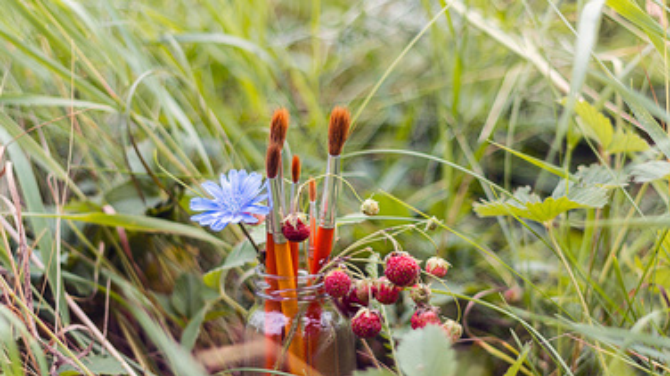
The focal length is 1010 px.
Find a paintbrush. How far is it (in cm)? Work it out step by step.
Location: (330, 186)
Edges: (319, 269), (341, 107)
Span in pixels = sqrt((341 - 319)^2 + (269 - 107)^2) = 163 px
Physical span: about 7.0 cm
Distance = focal length * physical span / span in pixels = 1010 * 7.0 / 163 = 43.4 cm
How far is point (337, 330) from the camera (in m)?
0.464
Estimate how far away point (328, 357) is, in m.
0.459
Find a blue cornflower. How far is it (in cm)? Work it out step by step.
Location: (232, 200)
Edges: (191, 218), (268, 191)
Span in pixels = sqrt((268 - 191)^2 + (218 - 191)^2) = 82 px
Physical span: about 3.5 cm
Distance = focal length * physical span / span in pixels = 1010 * 3.5 / 82 = 43.1 cm
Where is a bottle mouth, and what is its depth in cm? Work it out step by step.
Location: (291, 289)
Edges: (255, 284), (326, 294)
Span in pixels = sqrt((326 - 255)^2 + (294 - 284)^2) = 72 px
Physical span: about 3.2 cm
Distance = focal length * physical span / span in pixels = 1010 * 3.2 / 72 = 44.9 cm
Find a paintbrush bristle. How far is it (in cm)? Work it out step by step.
Location: (337, 130)
Edges: (334, 154), (343, 107)
Span in pixels = sqrt((343 - 334)^2 + (154 - 107)^2) = 48 px
Physical span: about 2.0 cm
Distance = focal length * physical span / span in pixels = 1010 * 2.0 / 48 = 42.1 cm
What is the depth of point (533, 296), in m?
0.555
